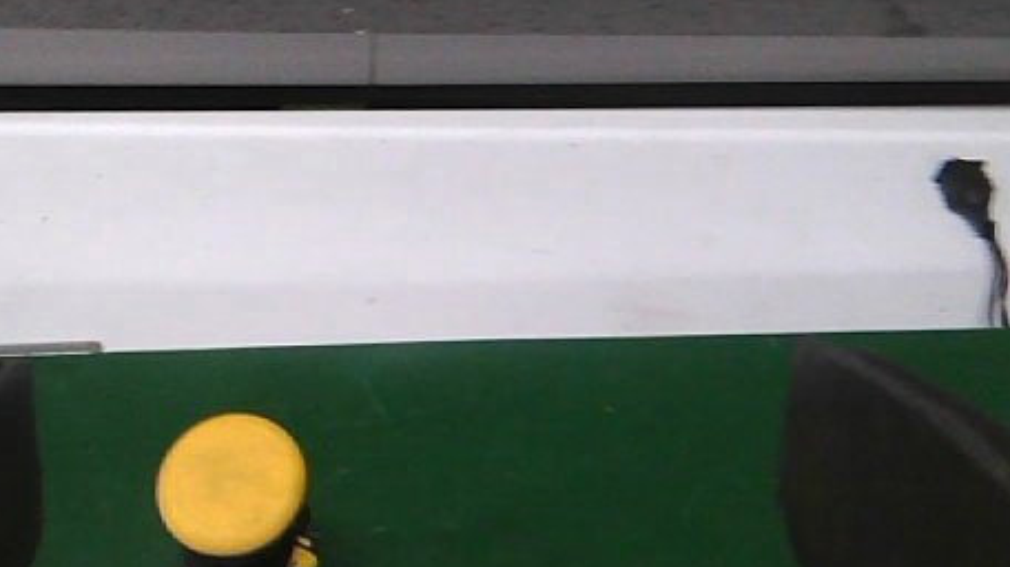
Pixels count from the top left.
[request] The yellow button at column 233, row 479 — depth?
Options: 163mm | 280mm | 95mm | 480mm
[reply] 280mm
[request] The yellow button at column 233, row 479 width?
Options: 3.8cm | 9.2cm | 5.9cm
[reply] 3.8cm
